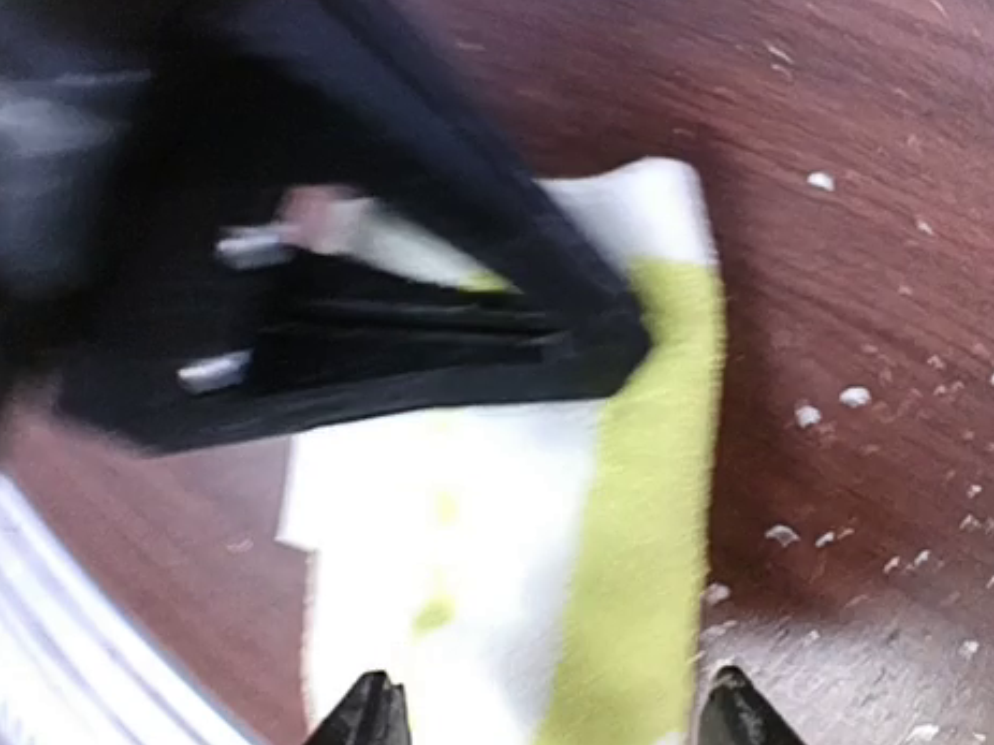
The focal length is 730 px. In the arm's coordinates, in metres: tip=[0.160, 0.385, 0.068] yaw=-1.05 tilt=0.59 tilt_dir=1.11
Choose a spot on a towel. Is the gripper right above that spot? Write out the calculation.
Towel: pixel (507, 550)
Going straight down, the gripper lands at: (583, 666)
Offset right in the picture: about -0.012 m
Offset up in the picture: about 0.019 m
Picture right, in the arm's axes = (cos(yaw), sin(yaw)) = (cos(-1.05), sin(-1.05)) = (0.498, -0.867)
Picture up, in the arm's axes = (-sin(yaw), cos(yaw)) = (0.867, 0.498)
Move = offset right * picture right + offset up * picture up = -0.012 * (0.498, -0.867) + 0.019 * (0.867, 0.498) = (0.010, 0.020) m
Target = tip + move = (0.160, 0.385) + (0.010, 0.020) = (0.170, 0.405) m
Length of the move = sqrt(0.010^2 + 0.020^2) = 0.022 m
Lined up (within 0.02 m)? 0.022 >= 0.02, so no
